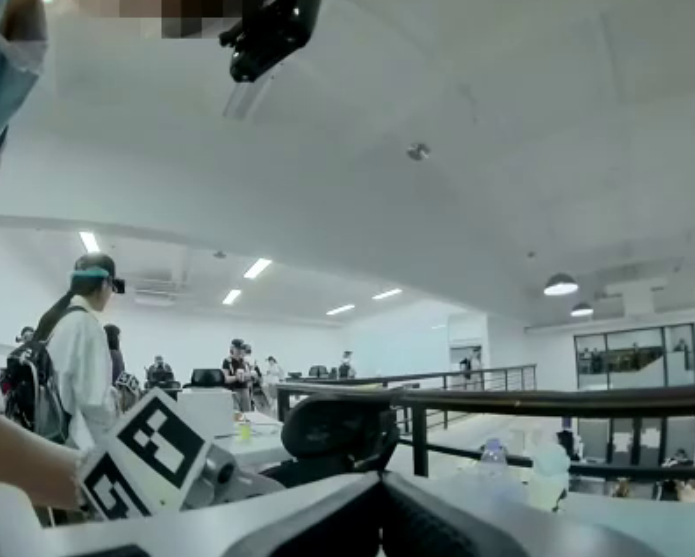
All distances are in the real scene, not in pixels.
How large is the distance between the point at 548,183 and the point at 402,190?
2.003 metres

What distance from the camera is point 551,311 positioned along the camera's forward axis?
17.156 ft

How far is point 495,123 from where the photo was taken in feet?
8.170

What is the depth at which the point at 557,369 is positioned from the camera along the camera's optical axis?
5.043 metres

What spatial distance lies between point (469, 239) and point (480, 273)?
2.078 ft

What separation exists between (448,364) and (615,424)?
6030mm

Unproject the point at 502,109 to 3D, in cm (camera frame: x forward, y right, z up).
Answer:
(232.3, 148.7, 181.6)

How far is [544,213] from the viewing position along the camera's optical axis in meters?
3.502

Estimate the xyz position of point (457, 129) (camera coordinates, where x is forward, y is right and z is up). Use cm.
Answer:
(264.8, 111.5, 166.8)

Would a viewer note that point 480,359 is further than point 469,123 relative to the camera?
Yes

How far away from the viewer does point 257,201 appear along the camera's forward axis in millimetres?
2464

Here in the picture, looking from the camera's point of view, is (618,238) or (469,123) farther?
(618,238)

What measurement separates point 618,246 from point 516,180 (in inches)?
122.18

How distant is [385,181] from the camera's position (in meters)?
3.346

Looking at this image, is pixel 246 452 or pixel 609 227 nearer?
pixel 246 452

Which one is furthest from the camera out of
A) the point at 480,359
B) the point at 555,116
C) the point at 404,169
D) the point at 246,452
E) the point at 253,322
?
the point at 253,322

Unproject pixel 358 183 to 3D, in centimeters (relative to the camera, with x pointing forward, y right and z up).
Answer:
(313.4, 11.7, 111.4)

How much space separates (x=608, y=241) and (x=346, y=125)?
494.0 centimetres

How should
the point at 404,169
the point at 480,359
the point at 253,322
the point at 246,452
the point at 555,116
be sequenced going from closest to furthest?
the point at 246,452, the point at 555,116, the point at 404,169, the point at 480,359, the point at 253,322

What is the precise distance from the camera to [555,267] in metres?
4.770

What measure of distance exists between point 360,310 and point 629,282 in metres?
6.248

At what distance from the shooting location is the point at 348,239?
9.733 ft

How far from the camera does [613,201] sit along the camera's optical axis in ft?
9.436
